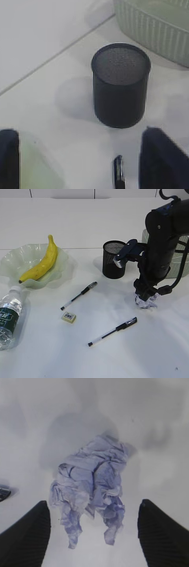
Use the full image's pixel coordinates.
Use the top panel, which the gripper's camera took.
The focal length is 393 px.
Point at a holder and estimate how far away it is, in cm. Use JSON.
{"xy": [119, 85], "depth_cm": 52.3}
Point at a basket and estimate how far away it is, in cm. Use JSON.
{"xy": [182, 10], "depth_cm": 75.7}
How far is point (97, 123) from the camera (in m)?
0.605
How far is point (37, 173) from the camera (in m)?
0.505
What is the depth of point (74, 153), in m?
0.572
